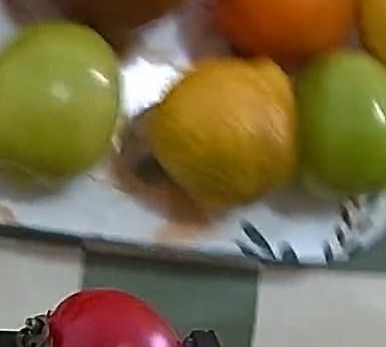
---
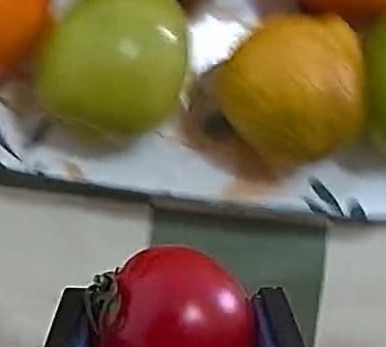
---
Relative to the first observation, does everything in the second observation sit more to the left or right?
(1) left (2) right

(2) right

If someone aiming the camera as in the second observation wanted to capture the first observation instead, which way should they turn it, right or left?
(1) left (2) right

(2) right

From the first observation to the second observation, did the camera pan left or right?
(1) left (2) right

(1) left

